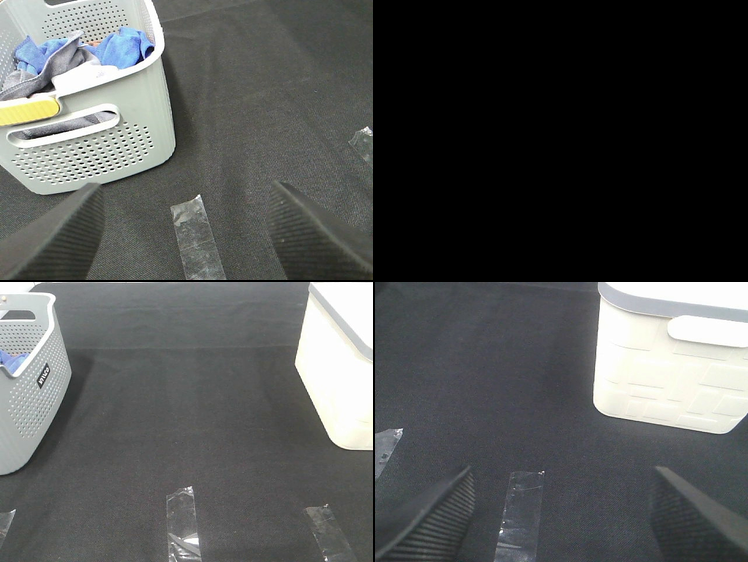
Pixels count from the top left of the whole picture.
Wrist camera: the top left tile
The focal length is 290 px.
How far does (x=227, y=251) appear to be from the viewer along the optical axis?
345mm

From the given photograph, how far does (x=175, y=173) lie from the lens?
423 mm

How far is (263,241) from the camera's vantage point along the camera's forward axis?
34.7cm

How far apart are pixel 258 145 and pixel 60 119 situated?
0.281m

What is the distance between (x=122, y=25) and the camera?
61.4cm

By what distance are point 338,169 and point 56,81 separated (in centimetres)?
41.6

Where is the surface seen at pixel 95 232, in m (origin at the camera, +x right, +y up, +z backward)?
(-0.034, -0.040, -0.109)

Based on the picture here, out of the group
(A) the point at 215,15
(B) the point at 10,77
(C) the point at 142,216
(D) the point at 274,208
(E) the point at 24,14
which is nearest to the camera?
(D) the point at 274,208

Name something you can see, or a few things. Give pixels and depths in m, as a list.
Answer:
- grey perforated basket (100, 151): 0.366 m
- grey-lavender towel (55, 61): 0.430 m

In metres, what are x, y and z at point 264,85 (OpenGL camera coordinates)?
(0.144, 0.077, -0.527)

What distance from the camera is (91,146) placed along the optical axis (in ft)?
1.158

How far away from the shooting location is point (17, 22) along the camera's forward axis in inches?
21.55

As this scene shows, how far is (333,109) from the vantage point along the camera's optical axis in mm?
469

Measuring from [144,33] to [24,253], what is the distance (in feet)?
1.743

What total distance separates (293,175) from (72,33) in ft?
1.639

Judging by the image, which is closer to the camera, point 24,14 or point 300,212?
point 300,212

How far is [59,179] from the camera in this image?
0.390m

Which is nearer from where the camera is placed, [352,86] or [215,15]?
[352,86]
